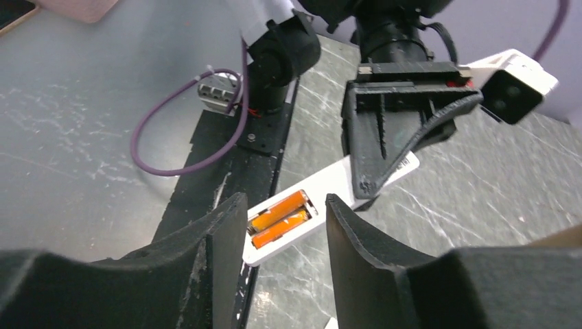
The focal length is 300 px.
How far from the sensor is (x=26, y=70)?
0.403m

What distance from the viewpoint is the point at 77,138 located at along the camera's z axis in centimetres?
37.2

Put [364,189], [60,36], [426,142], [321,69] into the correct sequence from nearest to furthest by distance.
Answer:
[364,189]
[426,142]
[60,36]
[321,69]

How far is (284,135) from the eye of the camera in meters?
0.470

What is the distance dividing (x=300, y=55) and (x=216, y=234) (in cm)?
31.9

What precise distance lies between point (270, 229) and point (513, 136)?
660 millimetres

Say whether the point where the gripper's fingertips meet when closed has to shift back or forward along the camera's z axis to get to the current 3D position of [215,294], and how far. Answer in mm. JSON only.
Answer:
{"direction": "back", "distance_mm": 60}

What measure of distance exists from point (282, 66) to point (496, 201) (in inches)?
17.53

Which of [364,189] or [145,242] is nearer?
[364,189]

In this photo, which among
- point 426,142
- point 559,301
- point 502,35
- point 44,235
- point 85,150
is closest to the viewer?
point 559,301

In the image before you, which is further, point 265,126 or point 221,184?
point 265,126

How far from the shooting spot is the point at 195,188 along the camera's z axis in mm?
377

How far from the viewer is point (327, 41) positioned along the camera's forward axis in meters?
0.637

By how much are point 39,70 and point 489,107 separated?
55.1 centimetres

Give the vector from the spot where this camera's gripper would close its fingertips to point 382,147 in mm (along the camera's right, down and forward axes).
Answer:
(70, -31, 72)

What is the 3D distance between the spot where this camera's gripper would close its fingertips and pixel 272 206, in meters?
0.068

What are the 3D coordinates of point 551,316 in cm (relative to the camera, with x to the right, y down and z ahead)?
(2.5, 1.5, 2.9)

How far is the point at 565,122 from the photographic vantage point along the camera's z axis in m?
0.770

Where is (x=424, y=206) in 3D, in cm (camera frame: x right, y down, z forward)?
(20.4, 6.9, 47.2)

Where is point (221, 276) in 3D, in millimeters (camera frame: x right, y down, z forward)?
(-24, 36, 95)

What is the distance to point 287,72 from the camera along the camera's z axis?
1.214 ft

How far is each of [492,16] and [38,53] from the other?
31.51 inches

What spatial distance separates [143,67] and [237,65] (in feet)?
0.487

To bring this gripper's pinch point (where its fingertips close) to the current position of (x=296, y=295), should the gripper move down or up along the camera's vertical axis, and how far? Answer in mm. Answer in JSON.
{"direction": "down", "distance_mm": 137}

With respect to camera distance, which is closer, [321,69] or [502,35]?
[321,69]

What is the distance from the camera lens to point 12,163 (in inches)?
13.24

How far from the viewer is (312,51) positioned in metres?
0.382
